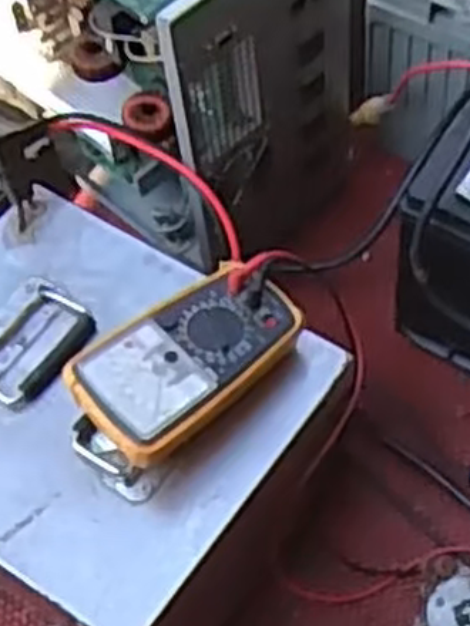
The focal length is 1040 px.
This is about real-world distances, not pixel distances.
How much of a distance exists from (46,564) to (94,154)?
488mm

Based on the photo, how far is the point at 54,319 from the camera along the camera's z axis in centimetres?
79.6

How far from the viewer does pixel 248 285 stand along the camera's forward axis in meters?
0.74

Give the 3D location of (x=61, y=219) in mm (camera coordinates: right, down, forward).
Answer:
(-139, -74, 850)

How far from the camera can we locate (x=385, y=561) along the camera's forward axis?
837 mm

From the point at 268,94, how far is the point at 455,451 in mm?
338

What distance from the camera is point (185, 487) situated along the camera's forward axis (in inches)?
28.07

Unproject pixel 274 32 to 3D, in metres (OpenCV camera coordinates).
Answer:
(0.030, -0.215, 0.822)

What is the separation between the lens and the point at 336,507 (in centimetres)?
86.4

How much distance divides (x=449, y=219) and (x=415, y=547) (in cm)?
26.8

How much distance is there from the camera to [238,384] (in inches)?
28.21

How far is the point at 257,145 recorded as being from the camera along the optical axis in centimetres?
89.9

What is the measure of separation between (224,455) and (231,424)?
0.03 metres

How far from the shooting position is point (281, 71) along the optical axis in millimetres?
866

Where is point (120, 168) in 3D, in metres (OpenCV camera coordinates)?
(-0.112, -0.140, 1.035)

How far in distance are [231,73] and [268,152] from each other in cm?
7.4

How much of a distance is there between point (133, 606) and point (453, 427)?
1.176 ft

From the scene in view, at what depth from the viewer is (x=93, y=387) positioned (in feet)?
2.29
